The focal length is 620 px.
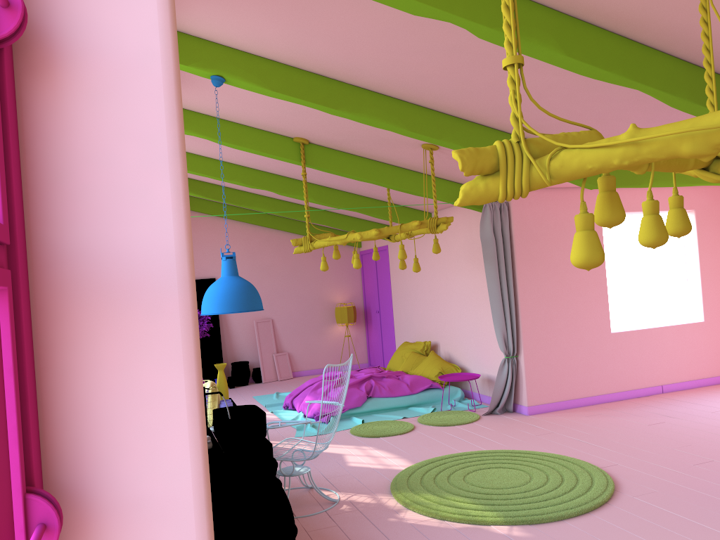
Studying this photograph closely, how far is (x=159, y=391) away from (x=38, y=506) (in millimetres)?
189

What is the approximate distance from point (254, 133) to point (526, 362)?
14.6ft

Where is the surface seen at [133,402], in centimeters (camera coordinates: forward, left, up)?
(80, 29, -16)

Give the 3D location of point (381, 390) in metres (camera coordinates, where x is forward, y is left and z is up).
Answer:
(9.02, -0.31, -1.64)

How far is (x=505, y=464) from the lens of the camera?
5866 mm

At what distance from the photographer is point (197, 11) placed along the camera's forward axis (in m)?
4.73

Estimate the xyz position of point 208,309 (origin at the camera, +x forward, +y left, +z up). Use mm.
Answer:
(5046, 1226, -258)

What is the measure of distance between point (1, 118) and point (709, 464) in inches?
248

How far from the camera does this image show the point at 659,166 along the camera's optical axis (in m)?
2.36

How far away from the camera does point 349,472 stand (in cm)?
617

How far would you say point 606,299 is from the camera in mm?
8496

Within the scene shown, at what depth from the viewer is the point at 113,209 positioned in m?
0.80

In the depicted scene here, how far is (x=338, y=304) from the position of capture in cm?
1355

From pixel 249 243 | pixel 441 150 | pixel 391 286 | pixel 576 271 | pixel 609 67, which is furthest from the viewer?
pixel 249 243

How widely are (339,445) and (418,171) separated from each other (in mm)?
3534

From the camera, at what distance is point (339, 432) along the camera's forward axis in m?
7.88

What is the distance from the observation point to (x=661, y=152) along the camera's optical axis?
172 centimetres

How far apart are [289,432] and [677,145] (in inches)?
279

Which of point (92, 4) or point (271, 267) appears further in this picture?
point (271, 267)

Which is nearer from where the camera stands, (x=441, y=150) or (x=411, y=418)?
(x=441, y=150)

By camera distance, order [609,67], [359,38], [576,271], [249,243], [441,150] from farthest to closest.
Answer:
[249,243]
[576,271]
[441,150]
[359,38]
[609,67]

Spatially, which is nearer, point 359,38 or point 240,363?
point 359,38

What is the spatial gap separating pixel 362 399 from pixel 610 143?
7363 mm
